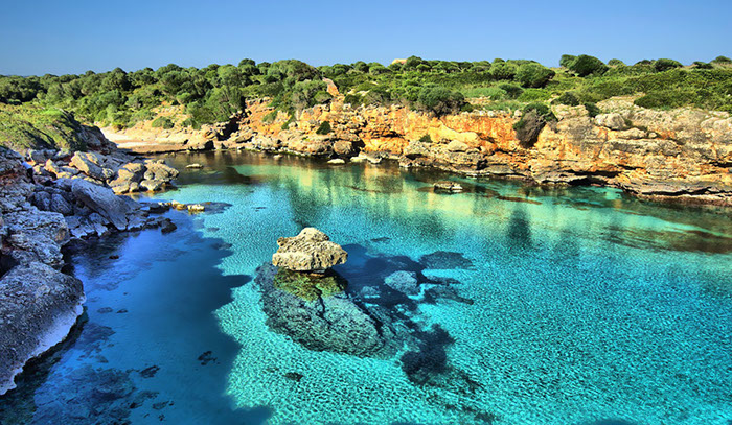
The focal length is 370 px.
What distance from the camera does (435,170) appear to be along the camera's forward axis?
44.4 meters

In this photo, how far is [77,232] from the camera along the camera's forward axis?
69.3ft

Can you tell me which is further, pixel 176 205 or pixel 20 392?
pixel 176 205

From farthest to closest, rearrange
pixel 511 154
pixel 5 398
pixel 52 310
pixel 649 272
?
pixel 511 154
pixel 649 272
pixel 52 310
pixel 5 398

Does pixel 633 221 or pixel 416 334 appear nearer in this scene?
pixel 416 334

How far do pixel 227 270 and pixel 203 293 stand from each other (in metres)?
2.16

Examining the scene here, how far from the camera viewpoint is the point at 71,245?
65.6ft

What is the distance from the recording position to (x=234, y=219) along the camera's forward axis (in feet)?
82.8

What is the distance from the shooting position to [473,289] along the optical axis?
16.3m

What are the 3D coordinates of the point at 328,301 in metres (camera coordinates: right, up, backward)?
(-1.47, -3.52, -14.83)

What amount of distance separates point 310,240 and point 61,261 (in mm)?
10785

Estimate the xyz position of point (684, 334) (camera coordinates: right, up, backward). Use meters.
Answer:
(11.32, -4.35, -13.30)

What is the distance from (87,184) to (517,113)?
123 feet

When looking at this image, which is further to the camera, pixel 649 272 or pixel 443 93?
pixel 443 93

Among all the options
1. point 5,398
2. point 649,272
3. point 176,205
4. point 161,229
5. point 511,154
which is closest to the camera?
point 5,398

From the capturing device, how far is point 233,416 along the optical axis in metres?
9.40

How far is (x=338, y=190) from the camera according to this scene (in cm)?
3419

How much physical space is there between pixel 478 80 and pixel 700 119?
28.4 m

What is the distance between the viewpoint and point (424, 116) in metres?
45.3

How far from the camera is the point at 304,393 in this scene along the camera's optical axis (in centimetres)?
1019

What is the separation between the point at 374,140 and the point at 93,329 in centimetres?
4249

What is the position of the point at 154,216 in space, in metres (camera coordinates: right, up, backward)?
(-14.46, -0.29, -25.55)

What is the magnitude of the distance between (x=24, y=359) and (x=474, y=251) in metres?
18.7
